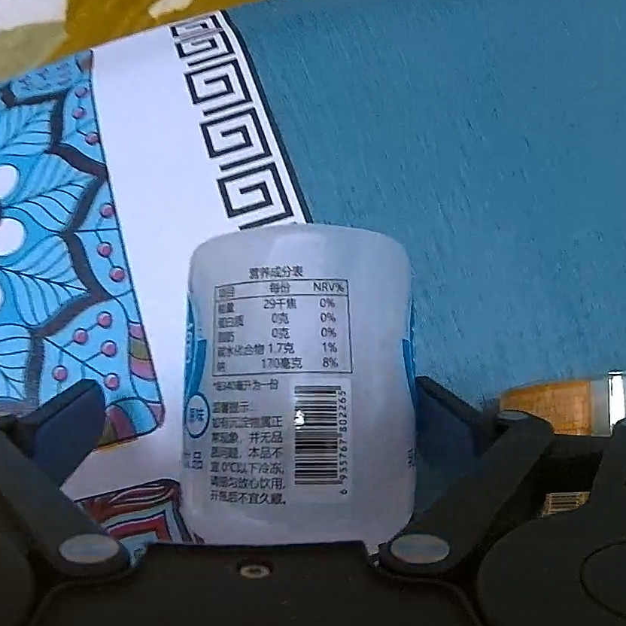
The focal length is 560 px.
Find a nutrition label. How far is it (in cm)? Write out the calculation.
Pixel: (285, 326)
Opposite edges: (214, 329), (348, 324)
Apparent size = √((348 − 214)² + (329 − 324)²) = 134 px
Actual size ≈ 2.9 cm
Depth = focal length × actual size ÷ apparent size = 560 × 2.9 ÷ 134 = 12.1 cm
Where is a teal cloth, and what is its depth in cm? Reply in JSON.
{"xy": [539, 129], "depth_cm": 19.9}
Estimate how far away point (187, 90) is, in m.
0.213
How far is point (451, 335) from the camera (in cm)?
17.7
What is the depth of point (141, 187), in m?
0.200
